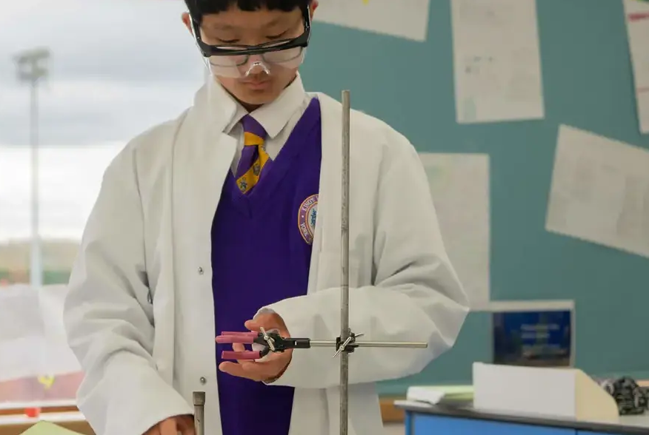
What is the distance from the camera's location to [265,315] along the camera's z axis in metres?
1.37

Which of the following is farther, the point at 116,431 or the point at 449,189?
the point at 449,189

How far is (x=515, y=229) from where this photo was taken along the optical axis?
12.2 ft

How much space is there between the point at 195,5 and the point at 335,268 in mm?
352

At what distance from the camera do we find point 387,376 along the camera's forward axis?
1511mm

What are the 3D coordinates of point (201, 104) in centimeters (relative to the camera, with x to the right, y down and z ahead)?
(-16, -14, 166)

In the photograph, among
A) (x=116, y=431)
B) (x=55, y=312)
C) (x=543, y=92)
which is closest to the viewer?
(x=116, y=431)

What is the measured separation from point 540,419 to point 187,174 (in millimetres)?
1292

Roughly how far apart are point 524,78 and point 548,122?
0.15 meters

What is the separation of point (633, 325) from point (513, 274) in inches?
17.7

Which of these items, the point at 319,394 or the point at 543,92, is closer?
the point at 319,394

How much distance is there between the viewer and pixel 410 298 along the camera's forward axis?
58.8 inches

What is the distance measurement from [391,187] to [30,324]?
1.77 m

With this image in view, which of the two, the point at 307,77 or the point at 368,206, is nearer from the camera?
the point at 368,206

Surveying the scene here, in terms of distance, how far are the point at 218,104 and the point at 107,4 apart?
1.76 metres

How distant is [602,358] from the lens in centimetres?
385

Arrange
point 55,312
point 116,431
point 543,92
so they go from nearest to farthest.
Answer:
point 116,431 → point 55,312 → point 543,92

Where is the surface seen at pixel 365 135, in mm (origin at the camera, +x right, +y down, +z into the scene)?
(50, -102, 1618)

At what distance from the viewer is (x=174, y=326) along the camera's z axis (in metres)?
1.57

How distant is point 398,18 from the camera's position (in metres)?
3.55

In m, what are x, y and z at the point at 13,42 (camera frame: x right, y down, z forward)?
(-0.76, -0.43, 3.16)

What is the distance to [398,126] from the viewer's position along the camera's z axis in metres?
3.56

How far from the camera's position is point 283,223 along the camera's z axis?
1576mm
